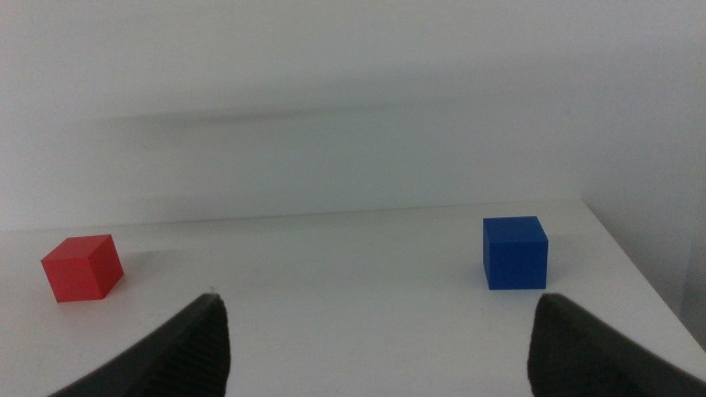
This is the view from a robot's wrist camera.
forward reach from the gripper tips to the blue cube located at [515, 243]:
0.30 m
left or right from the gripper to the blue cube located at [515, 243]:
right
